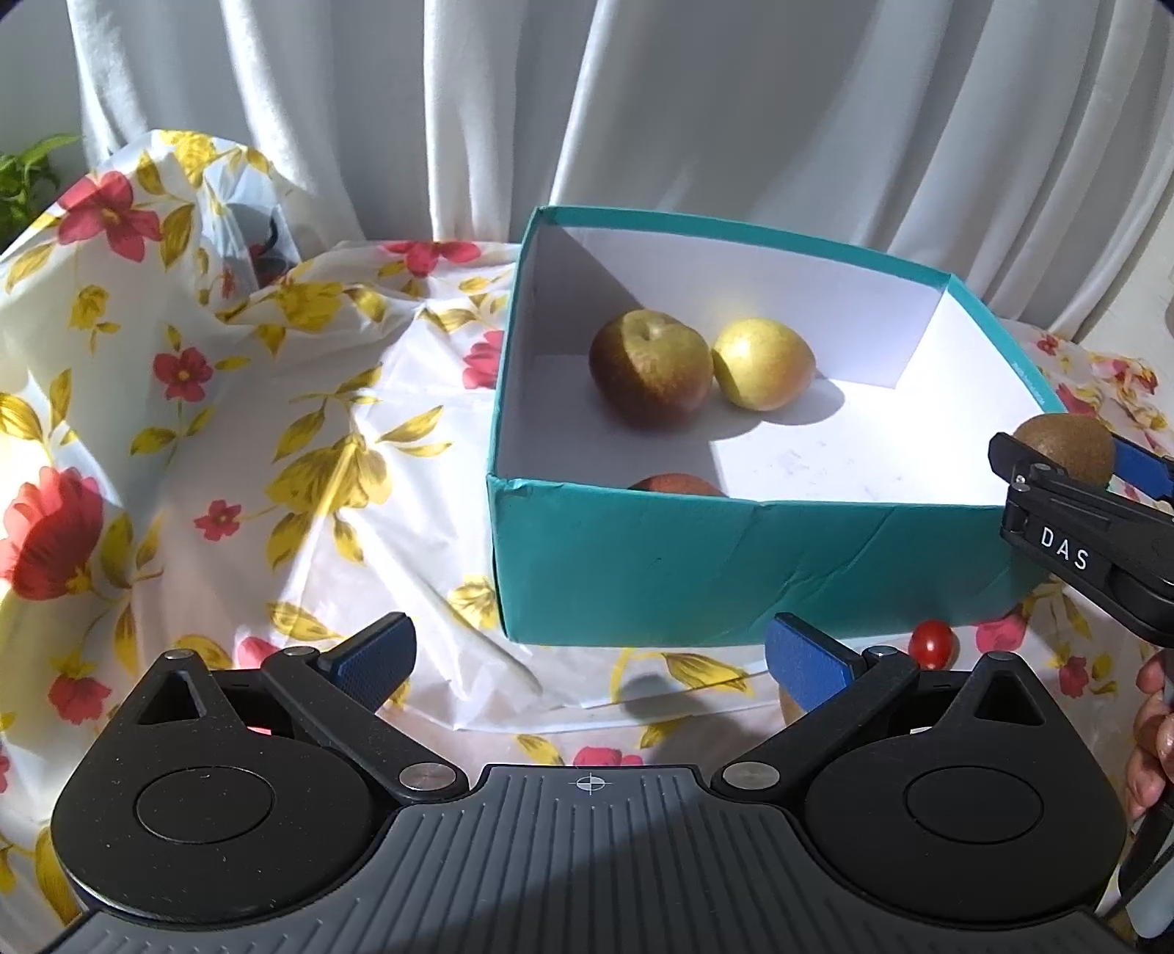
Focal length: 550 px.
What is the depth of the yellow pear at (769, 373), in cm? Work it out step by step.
Real size ~ 6.1 cm
Endpoints: (734, 320), (789, 403)
Size in pixels = sqrt((789 - 734)**2 + (403 - 320)**2) = 100 px
Depth = focal length * real size / size in pixels = 550 * 6.1 / 100 = 33.5 cm
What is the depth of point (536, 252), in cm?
30.1
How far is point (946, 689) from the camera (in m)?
0.079
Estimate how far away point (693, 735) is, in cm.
21.2
